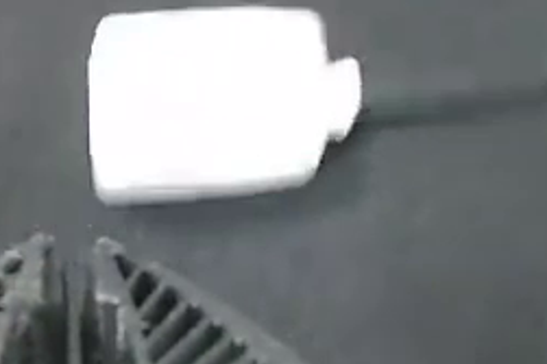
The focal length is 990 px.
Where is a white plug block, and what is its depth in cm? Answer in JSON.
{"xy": [212, 101], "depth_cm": 20.1}
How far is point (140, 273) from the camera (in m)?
0.125
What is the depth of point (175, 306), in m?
0.122
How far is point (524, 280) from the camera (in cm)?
19.1
